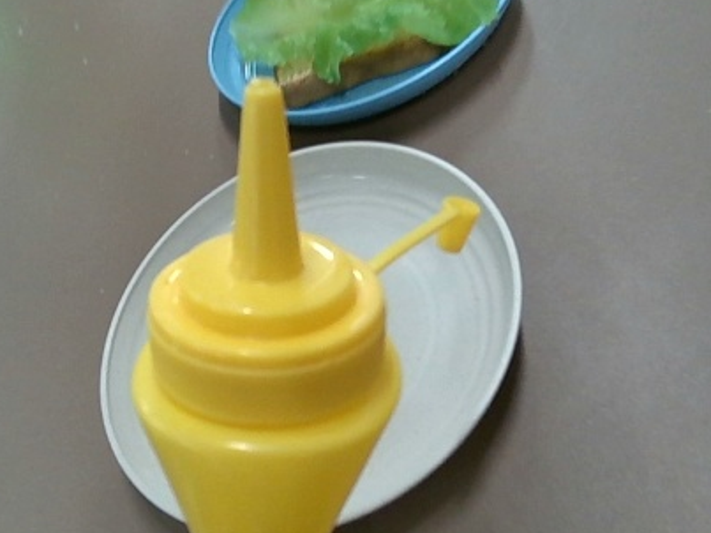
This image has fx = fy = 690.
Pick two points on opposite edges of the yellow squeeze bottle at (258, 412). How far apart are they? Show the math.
True size: about 4.0 cm
Opposite edges: (135, 365), (369, 455)
Size in pixels = sqrt((369 - 135)^2 + (455 - 365)^2) = 251 px
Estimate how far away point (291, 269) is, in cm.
10.5
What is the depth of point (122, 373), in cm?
33.3
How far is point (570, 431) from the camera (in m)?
0.26
